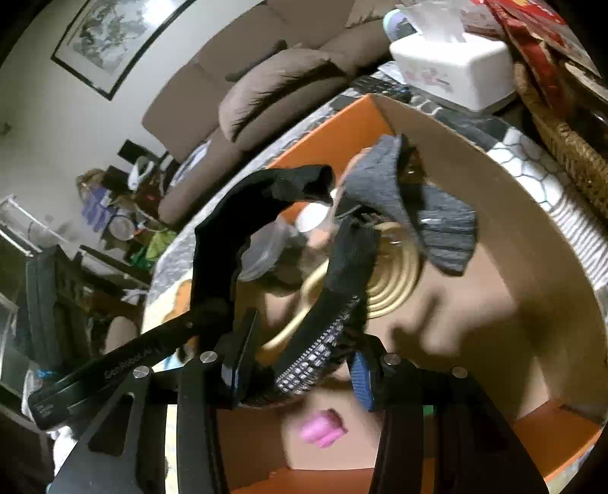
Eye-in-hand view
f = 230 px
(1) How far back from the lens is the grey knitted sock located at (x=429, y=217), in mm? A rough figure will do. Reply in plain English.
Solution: The distance between the lens and the grey knitted sock located at (x=429, y=217) is 155 mm.
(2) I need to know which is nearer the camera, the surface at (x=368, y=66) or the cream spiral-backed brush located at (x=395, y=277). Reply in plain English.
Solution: Of the surface at (x=368, y=66) and the cream spiral-backed brush located at (x=395, y=277), nearest the camera position is the cream spiral-backed brush located at (x=395, y=277).
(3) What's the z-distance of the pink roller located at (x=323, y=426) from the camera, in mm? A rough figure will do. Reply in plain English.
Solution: The camera is separated from the pink roller located at (x=323, y=426) by 149 mm.
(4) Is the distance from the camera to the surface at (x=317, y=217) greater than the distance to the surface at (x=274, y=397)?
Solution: Yes
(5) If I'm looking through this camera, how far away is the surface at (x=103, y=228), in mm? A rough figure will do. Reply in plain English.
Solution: Measured from the camera, the surface at (x=103, y=228) is 1396 mm away.
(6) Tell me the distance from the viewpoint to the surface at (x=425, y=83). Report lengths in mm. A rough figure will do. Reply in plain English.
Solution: The camera depth at the surface at (x=425, y=83) is 227 mm.
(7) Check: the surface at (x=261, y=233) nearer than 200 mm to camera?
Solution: No
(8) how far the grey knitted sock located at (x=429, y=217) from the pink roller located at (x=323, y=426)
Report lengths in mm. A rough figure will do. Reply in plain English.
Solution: Straight-line distance, the grey knitted sock located at (x=429, y=217) to the pink roller located at (x=323, y=426): 183 mm.
